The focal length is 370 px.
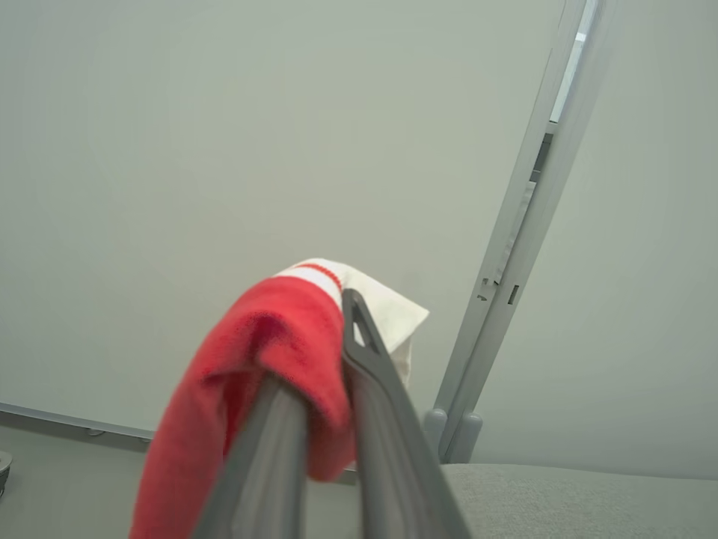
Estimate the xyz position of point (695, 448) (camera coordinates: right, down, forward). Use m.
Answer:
(0.679, 0.360, 0.779)

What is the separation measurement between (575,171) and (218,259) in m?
0.581

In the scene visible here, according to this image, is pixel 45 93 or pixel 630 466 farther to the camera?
pixel 630 466

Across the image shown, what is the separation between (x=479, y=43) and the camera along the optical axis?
1.717 ft

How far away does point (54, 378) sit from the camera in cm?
61.7

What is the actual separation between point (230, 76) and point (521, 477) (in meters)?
0.628

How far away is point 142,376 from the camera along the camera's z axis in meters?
0.633

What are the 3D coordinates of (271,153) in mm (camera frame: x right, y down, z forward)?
(-131, -174, 540)

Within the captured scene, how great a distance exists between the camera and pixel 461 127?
0.561m

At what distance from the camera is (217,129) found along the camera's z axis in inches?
20.42

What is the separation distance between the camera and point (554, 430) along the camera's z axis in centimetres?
74.2

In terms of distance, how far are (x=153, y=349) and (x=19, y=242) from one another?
285 millimetres

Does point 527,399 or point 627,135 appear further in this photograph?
point 527,399

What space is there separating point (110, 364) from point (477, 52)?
0.790m

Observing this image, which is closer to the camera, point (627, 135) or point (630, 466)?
point (627, 135)

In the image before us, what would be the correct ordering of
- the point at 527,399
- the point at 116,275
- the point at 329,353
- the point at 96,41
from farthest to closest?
the point at 527,399, the point at 116,275, the point at 96,41, the point at 329,353

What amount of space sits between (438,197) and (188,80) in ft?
1.344

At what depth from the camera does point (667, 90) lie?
564 mm

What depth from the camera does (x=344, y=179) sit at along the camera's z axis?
22.23 inches

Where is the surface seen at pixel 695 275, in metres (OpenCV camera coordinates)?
(0.571, 0.011, 0.664)

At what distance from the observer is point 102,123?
19.52 inches

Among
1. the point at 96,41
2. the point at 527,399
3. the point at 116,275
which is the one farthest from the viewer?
the point at 527,399

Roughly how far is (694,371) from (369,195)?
69.3cm
